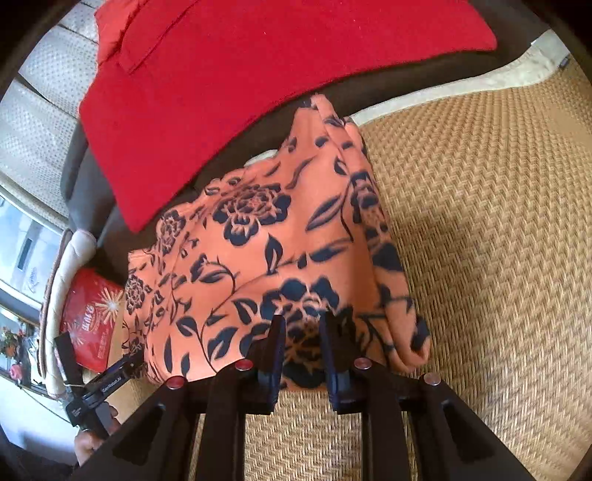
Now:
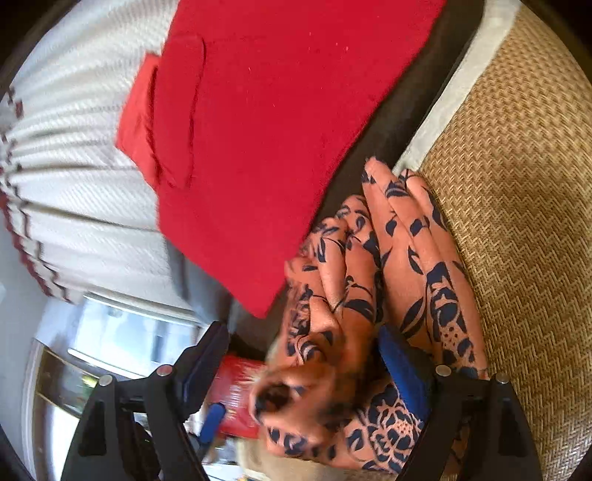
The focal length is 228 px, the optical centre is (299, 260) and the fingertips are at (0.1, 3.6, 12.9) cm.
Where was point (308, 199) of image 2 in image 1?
[244, 118]
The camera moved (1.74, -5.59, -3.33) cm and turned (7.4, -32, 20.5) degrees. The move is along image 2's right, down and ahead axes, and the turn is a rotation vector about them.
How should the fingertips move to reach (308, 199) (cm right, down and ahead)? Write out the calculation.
Same point in image 1: (244, 118)
Lens distortion: too large to triangulate
Estimated depth ~ 35.6 cm
Right of the camera ~ 1.4 cm
Down from the camera ~ -9.7 cm
From the fingertips = (right, down, depth) - fingertips = (1.4, -9.7, 35.6) - (0.1, 3.6, 12.9) = (1.3, -13.3, 22.7) cm
Between the fingers? no
